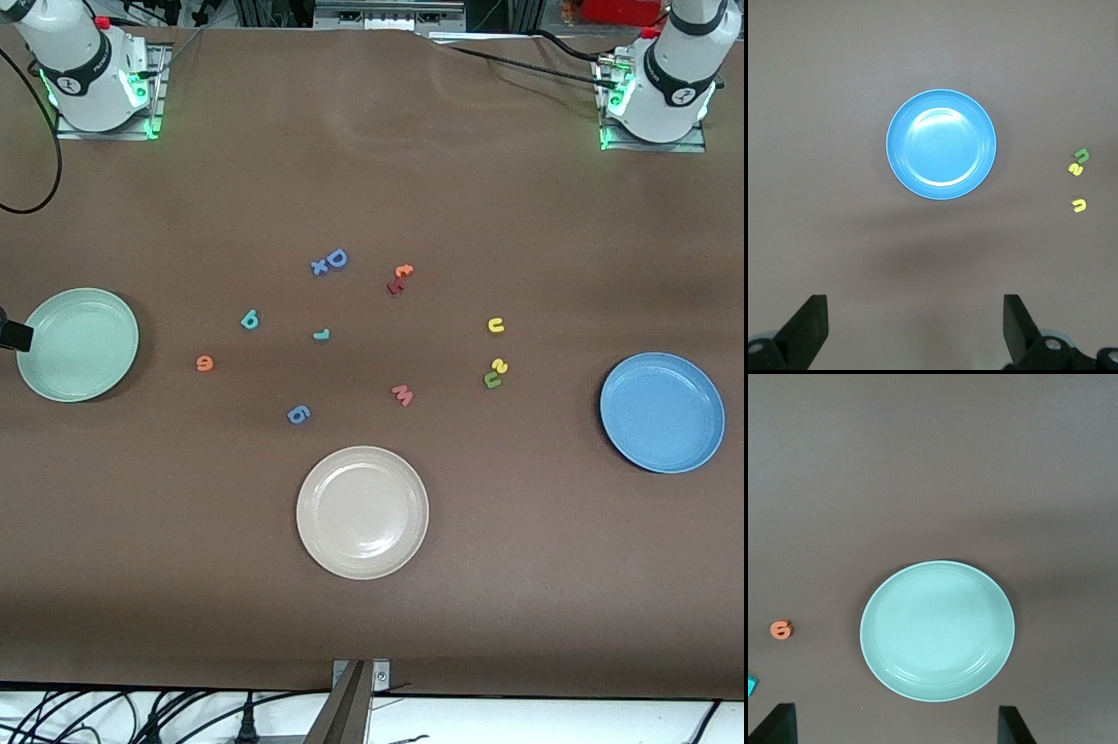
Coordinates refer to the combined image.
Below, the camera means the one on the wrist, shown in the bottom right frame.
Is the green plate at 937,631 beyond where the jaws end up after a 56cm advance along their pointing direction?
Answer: No
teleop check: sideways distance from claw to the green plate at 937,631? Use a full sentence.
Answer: Seen from the wrist camera, the green plate at 937,631 is offset from the fingertips by 3.3cm right.
